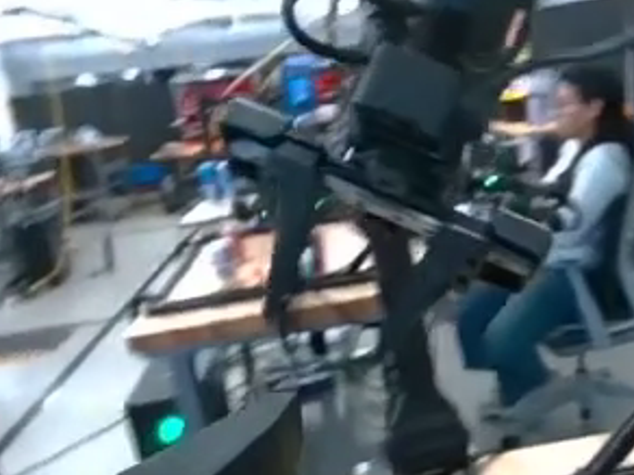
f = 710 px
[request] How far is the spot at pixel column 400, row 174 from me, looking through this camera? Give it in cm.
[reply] 37.1 cm from the camera.
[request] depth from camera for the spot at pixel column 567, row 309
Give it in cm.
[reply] About 197.9 cm from the camera.
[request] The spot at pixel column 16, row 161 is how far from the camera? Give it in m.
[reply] Estimated at 6.145 m.
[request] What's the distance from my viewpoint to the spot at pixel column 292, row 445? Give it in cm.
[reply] Roughly 10.4 cm.
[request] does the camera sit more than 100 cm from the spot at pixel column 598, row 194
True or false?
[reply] true
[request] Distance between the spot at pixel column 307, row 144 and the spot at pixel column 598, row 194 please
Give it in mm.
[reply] 1705 mm
